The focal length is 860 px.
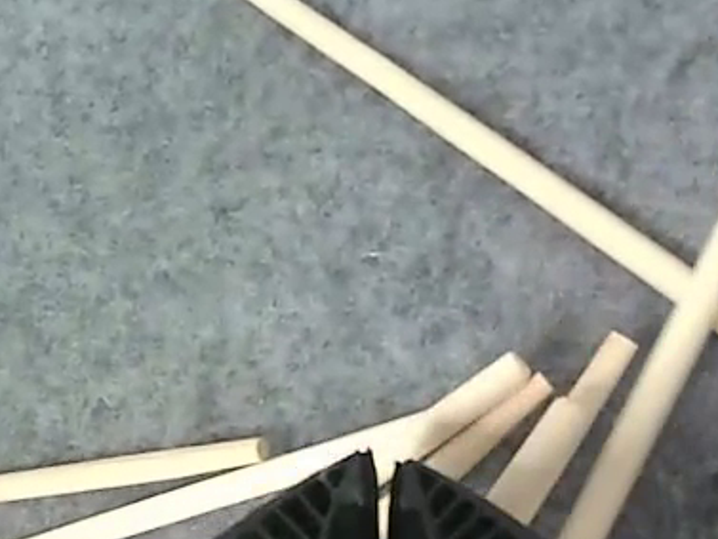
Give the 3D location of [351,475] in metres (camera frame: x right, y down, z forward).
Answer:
(-0.001, 0.029, 0.122)

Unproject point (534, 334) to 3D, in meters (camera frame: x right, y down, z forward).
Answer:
(0.034, 0.012, 0.164)

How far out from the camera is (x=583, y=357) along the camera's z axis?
159 mm

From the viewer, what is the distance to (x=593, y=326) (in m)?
0.160

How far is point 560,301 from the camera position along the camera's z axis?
0.163 m

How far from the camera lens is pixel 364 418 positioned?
176 mm

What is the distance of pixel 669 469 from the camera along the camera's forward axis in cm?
15.2

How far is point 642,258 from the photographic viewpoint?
15.5 cm

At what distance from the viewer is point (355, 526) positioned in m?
0.117

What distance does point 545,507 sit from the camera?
157mm

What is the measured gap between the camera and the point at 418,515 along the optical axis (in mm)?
114

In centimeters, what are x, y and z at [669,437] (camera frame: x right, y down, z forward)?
(5.6, 3.0, 15.3)
